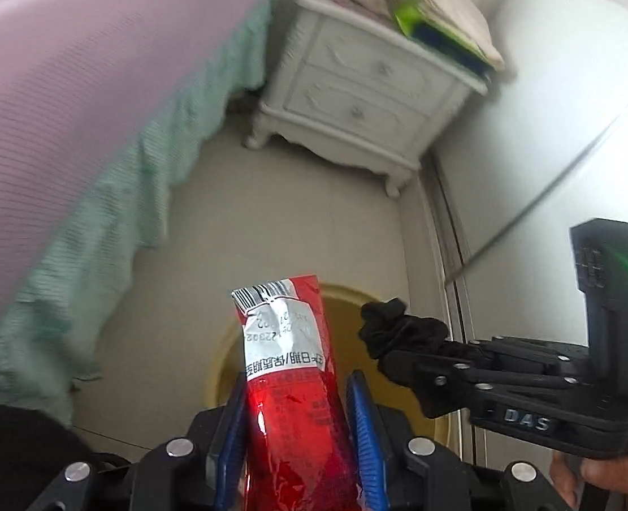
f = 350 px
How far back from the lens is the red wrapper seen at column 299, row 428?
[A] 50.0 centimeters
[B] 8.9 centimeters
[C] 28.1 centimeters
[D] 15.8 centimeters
[B] 8.9 centimeters
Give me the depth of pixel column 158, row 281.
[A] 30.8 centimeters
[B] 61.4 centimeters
[B] 61.4 centimeters
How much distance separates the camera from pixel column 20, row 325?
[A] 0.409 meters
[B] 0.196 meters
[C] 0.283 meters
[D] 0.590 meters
[B] 0.196 meters
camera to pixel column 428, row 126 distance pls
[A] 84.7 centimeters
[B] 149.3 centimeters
[A] 84.7 centimeters
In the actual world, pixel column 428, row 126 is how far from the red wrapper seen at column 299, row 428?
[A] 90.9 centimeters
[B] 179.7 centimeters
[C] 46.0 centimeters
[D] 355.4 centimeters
[A] 90.9 centimeters
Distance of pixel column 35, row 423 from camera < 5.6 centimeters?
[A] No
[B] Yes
[A] No
